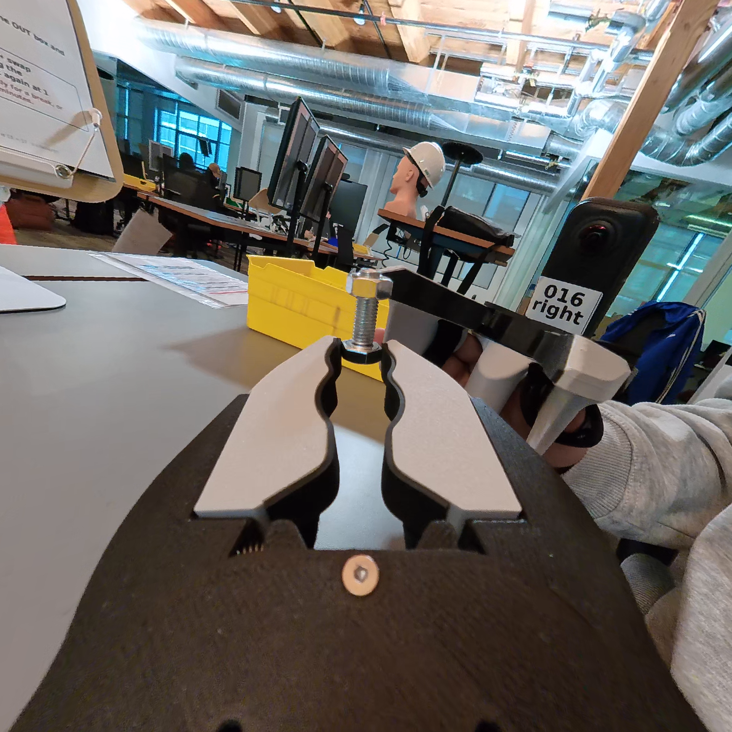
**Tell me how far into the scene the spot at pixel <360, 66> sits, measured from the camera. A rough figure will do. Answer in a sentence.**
The spot at pixel <360, 66> sits 4.0 m from the camera.

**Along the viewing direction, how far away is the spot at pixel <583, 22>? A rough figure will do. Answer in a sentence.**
The distance from the camera to the spot at pixel <583, 22> is 2.0 m.

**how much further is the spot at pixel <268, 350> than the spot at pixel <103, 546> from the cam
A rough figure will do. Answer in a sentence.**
Taking the spot at pixel <103, 546> as the reference, the spot at pixel <268, 350> is farther away by 0.3 m.

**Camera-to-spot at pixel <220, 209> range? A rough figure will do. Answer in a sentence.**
Along the camera's viewing axis, the spot at pixel <220, 209> is 3.6 m out.

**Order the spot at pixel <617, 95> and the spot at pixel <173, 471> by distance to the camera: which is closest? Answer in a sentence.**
Between the spot at pixel <617, 95> and the spot at pixel <173, 471>, the lens is nearest to the spot at pixel <173, 471>.

